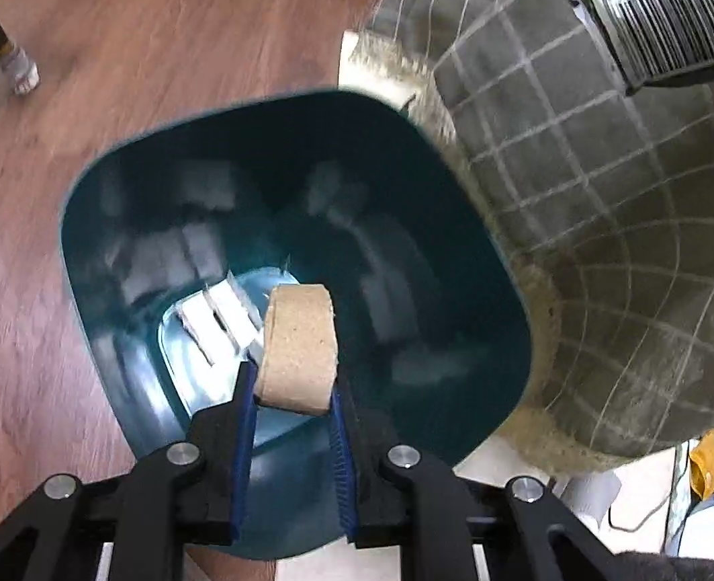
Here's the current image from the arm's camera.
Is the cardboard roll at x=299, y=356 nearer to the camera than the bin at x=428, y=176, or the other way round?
the cardboard roll
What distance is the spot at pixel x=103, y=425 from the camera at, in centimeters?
about 36.8 centimeters
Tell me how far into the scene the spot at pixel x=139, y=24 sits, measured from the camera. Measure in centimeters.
about 52.0 centimeters
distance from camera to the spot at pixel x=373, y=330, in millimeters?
about 401 millimeters
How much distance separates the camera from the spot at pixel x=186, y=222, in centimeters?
about 29.7 centimeters
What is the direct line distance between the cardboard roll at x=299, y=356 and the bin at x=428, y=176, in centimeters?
about 18.8 centimeters
